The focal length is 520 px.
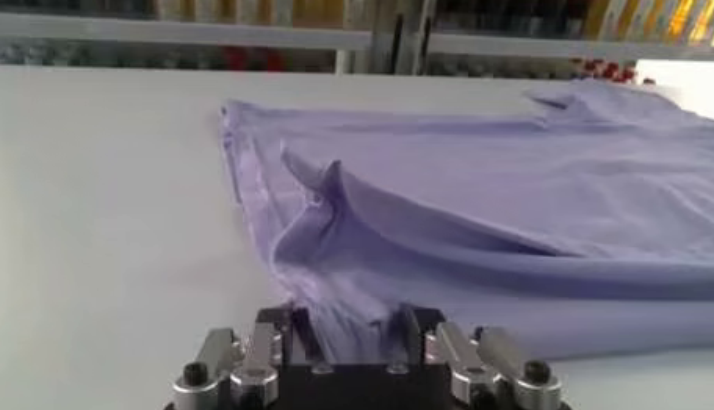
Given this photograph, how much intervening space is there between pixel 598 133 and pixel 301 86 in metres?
0.288

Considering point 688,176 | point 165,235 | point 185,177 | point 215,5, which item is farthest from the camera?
point 215,5

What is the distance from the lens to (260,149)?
0.381 metres

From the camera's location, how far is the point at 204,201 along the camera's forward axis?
315 mm

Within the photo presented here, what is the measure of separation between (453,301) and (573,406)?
71 mm

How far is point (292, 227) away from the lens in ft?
0.896

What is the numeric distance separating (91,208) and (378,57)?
2.841 feet

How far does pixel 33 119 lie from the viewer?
1.231 feet

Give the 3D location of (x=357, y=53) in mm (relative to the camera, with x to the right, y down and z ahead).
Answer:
(0, -344, 1175)

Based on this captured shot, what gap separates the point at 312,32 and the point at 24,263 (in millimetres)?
872

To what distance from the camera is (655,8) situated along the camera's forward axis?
1.248m

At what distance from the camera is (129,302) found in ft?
0.769

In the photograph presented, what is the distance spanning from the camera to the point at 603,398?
0.229 meters

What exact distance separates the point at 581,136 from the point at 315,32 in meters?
0.675

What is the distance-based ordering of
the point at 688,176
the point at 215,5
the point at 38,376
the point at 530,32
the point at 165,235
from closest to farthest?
1. the point at 38,376
2. the point at 165,235
3. the point at 688,176
4. the point at 215,5
5. the point at 530,32

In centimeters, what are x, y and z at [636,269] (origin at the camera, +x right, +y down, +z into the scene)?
(15.3, 3.5, 29.5)

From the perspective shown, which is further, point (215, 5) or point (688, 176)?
point (215, 5)

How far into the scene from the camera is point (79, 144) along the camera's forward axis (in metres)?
0.352

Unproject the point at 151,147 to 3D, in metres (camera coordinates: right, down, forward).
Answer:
(-0.150, -0.042, 0.365)

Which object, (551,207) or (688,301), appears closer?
(688,301)

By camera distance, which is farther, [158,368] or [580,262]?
[580,262]

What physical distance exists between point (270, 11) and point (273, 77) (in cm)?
55.4

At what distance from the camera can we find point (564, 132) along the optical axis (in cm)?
49.2
